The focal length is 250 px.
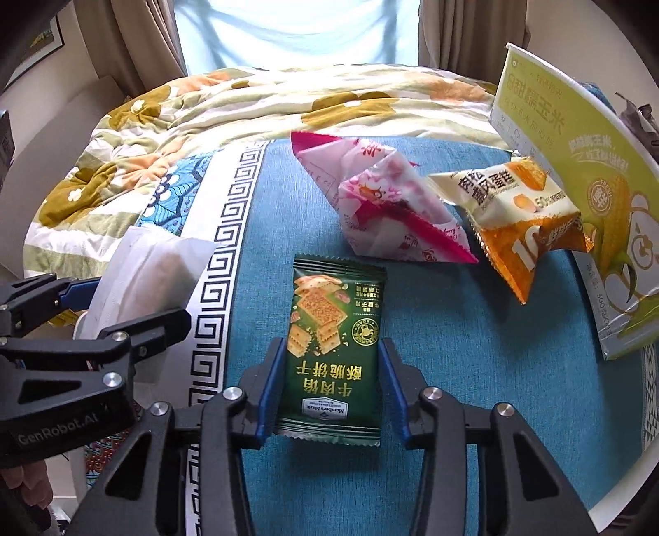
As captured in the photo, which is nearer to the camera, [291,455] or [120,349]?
[120,349]

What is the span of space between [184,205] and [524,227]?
24.8cm

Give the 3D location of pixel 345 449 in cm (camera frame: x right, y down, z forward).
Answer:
(0.8, 8.3, 10.4)

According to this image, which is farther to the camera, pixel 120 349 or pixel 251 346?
pixel 251 346

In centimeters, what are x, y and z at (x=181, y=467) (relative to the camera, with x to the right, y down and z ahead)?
(-4.4, 5.6, 5.0)

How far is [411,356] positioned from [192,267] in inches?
4.74

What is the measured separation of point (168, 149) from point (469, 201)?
84.6 centimetres

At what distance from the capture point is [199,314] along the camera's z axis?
14.0cm

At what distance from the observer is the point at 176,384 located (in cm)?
12.0

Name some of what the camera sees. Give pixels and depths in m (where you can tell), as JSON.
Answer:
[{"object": "blue cloth", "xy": [453, 350], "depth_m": 0.126}, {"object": "pink-and-white packet", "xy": [382, 205], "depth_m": 0.121}, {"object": "floral quilt", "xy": [206, 116], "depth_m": 0.611}, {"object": "orange cake packet", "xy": [518, 222], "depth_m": 0.102}, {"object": "green cracker packet", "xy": [335, 350], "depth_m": 0.104}, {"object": "large green corn bag", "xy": [585, 198]}]

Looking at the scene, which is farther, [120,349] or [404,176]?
[404,176]

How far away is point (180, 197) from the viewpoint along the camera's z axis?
196 millimetres

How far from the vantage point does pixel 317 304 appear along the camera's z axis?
0.11 m

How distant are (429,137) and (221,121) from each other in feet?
1.95

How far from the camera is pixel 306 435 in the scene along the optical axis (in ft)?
0.30

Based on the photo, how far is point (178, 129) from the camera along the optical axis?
62.2 centimetres

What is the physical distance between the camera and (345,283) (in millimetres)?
116

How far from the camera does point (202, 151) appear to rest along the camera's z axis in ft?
1.81
